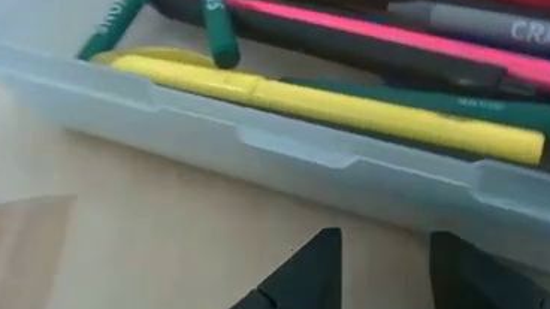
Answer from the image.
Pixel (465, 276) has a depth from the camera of 8 cm.
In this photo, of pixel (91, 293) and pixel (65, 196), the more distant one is pixel (65, 196).
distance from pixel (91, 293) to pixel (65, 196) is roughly 3 cm
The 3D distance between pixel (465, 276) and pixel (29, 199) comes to 12 cm.
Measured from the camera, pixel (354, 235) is 12 cm away.
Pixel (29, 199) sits 15 cm from the camera.
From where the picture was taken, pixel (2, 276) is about 13 cm away.
